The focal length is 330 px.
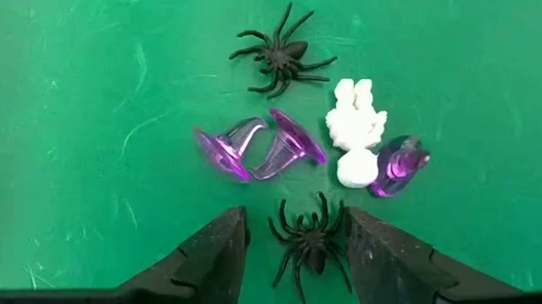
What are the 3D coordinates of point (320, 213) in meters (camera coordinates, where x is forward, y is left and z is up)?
(0.110, -0.016, -0.020)

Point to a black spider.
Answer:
(282, 50)

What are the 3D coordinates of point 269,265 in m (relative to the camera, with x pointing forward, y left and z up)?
(0.107, 0.000, -0.037)

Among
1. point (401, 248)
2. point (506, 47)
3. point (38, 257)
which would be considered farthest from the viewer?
point (506, 47)

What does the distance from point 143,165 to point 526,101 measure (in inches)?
5.42

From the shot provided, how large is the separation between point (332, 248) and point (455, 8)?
9.9 cm

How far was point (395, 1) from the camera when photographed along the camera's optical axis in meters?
0.124

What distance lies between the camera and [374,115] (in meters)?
0.109

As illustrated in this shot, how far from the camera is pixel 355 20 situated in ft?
0.398

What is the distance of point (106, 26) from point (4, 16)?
0.034m

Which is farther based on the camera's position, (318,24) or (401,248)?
(318,24)

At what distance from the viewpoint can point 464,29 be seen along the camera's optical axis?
125 millimetres

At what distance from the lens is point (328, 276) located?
0.108 meters

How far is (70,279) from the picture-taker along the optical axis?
0.330 ft

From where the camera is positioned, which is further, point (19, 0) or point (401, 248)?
point (19, 0)

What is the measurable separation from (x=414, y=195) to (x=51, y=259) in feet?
0.394

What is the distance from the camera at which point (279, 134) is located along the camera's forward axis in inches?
4.39

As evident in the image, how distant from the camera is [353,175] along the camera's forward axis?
4.18 inches

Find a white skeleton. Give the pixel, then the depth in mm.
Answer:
(356,138), 108 mm
